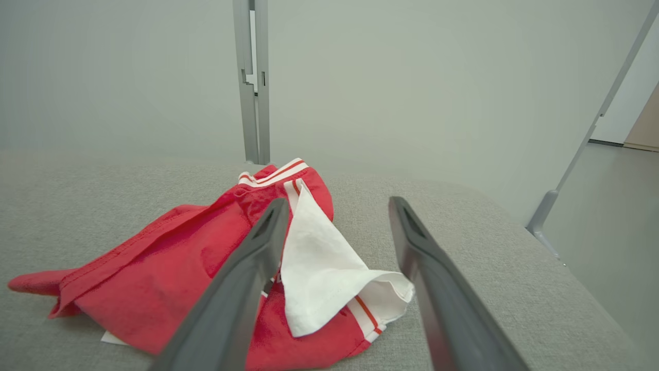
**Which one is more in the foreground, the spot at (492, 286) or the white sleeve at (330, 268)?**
The white sleeve at (330, 268) is in front.

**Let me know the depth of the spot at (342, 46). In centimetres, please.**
63.9 centimetres from the camera.

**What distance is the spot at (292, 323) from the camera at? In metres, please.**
I'd estimate 0.183 metres.

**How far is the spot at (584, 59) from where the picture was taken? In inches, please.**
Looks like 25.6 inches.

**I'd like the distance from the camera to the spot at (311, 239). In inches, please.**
Roughly 8.1 inches.

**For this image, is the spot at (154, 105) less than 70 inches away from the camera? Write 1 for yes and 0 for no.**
1

